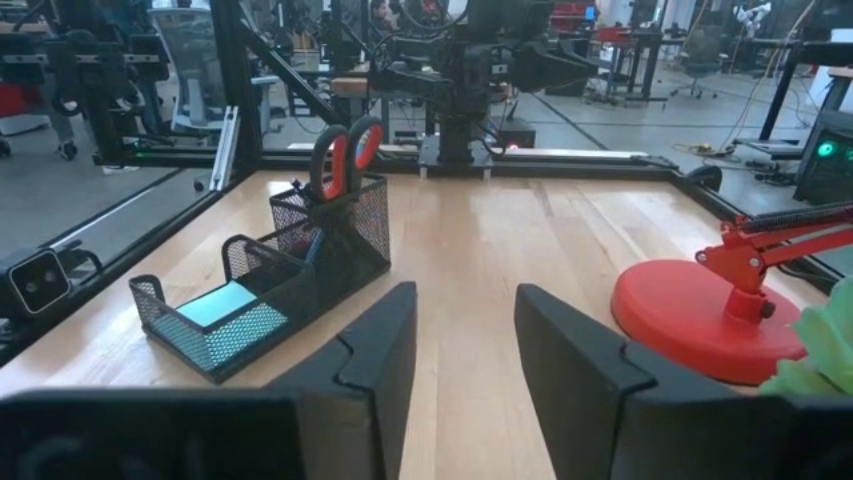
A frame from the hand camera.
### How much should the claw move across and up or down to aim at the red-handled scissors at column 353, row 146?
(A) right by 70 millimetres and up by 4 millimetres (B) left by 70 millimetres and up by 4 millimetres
B

